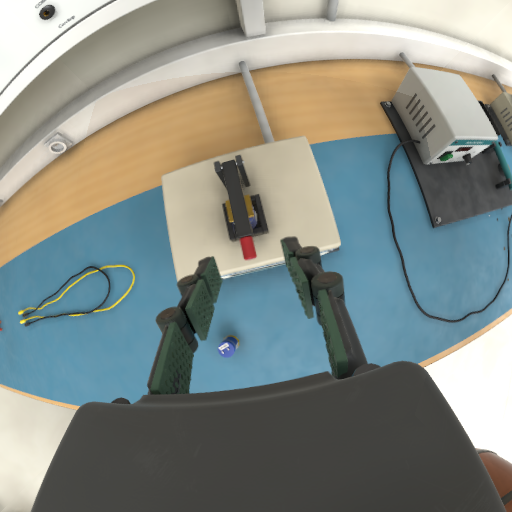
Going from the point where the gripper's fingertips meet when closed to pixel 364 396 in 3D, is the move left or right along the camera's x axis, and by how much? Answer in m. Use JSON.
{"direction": "right", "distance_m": 0.024}

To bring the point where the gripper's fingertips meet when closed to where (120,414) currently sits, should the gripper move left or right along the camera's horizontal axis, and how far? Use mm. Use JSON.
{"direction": "left", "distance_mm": 29}

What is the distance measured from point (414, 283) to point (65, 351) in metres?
0.756

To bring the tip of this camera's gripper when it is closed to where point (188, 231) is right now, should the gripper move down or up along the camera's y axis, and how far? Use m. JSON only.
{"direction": "up", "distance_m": 0.041}

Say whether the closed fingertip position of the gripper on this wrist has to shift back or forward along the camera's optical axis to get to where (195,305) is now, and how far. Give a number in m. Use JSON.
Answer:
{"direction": "back", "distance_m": 0.044}

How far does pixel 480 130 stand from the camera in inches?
9.09

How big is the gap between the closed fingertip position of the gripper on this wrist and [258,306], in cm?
20.8

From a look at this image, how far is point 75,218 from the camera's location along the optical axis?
42.1cm

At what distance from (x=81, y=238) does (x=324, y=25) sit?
27.46 inches

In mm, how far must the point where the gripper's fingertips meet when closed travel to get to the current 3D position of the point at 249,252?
36

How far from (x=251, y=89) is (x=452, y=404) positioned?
2.057 meters

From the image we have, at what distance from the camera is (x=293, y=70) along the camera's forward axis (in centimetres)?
39.8

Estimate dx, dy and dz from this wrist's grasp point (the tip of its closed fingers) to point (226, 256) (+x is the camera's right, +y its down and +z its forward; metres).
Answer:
(-0.029, -0.011, 0.096)

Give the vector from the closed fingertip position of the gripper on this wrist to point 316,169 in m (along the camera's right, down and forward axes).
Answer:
(0.077, -0.116, 0.094)

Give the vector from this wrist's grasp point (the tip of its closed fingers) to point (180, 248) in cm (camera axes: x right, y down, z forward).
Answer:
(-8.7, -2.1, 10.2)

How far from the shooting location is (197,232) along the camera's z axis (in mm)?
271

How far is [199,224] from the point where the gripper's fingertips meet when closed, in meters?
0.130

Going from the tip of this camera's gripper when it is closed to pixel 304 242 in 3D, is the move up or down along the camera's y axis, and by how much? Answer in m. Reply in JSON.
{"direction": "up", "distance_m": 0.027}

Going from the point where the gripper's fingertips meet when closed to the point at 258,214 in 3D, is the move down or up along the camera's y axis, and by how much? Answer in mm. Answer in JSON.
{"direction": "up", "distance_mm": 59}

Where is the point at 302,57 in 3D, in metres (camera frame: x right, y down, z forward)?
(0.103, -0.438, 0.381)
